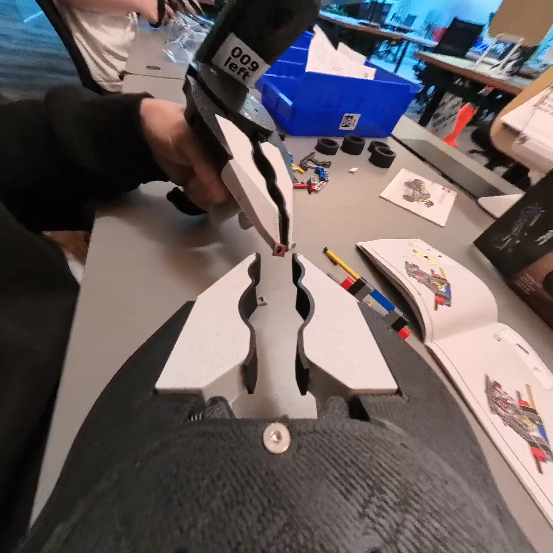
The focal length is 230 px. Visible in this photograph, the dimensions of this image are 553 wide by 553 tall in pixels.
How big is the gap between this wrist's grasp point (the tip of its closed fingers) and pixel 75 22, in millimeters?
1268

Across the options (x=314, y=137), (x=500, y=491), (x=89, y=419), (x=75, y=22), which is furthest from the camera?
(x=75, y=22)

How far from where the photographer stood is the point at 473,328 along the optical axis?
232mm

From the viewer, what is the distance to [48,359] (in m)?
0.153

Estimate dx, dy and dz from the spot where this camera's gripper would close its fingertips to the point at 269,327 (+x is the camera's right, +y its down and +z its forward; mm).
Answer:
(-6, 58, 45)

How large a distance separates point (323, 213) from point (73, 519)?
321 millimetres

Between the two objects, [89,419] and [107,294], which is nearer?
[89,419]

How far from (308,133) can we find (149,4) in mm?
920

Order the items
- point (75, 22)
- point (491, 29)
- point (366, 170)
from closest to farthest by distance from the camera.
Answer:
point (366, 170) < point (75, 22) < point (491, 29)

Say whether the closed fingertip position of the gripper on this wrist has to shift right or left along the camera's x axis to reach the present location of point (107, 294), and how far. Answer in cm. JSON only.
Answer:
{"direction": "left", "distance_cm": 14.0}

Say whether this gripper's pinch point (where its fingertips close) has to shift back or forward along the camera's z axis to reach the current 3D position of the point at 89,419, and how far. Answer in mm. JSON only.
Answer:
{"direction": "back", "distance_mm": 97}

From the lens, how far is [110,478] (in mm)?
44

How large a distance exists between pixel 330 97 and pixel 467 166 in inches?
14.16

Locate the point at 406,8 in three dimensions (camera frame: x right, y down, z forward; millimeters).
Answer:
(2531, -5234, 4527)

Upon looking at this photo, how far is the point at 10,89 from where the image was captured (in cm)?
196.5

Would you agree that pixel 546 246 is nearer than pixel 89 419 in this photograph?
No

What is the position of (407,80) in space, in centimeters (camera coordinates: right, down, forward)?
(28.1, -42.1, 49.8)

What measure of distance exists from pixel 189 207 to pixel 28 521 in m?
0.233

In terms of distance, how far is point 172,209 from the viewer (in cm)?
27.1

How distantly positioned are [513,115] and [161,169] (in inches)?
19.28

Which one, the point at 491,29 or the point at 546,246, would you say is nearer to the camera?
the point at 546,246

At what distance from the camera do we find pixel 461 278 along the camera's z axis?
0.248m

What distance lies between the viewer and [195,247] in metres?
0.240

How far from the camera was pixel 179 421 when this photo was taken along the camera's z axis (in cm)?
5.6

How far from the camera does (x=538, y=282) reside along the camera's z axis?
0.847 feet

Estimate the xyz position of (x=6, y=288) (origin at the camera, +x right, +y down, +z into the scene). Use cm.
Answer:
(-17.9, 0.8, 15.4)

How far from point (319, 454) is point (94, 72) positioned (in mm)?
1340
